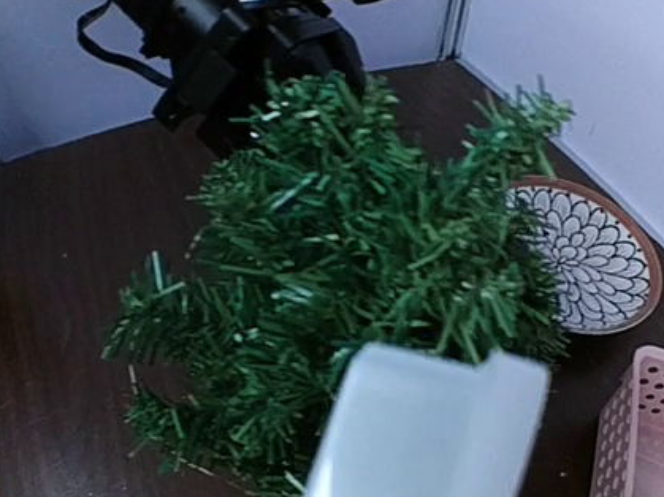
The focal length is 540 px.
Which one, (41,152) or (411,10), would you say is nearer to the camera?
(41,152)

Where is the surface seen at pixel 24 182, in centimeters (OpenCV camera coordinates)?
(-36.7, -8.2, 56.9)

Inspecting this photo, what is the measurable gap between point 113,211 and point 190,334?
398 mm

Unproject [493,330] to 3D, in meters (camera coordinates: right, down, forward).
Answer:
(0.047, 0.023, 0.149)

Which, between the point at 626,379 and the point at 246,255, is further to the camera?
the point at 626,379

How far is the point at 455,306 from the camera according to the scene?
5.81 inches

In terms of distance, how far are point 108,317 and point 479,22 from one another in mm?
682

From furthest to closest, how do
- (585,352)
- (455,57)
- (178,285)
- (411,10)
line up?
(455,57) > (411,10) > (585,352) > (178,285)

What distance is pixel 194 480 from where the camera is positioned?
35.1cm

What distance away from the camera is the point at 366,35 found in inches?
30.58

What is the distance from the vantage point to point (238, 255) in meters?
0.186

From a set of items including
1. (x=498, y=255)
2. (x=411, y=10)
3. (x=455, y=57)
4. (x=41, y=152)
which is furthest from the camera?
(x=455, y=57)

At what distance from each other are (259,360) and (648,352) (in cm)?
30.7

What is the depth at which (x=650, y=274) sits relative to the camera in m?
0.466

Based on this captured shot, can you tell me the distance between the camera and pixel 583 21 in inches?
23.35

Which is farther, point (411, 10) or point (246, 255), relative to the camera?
point (411, 10)

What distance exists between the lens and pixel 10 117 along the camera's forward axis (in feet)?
2.039

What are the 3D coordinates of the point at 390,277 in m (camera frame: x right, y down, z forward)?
(0.017, 0.009, 0.156)

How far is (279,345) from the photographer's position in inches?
6.60

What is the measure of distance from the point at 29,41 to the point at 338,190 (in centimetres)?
60.2

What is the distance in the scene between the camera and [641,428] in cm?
37.9

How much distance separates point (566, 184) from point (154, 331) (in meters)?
0.481

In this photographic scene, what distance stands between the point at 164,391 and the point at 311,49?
29.6 centimetres
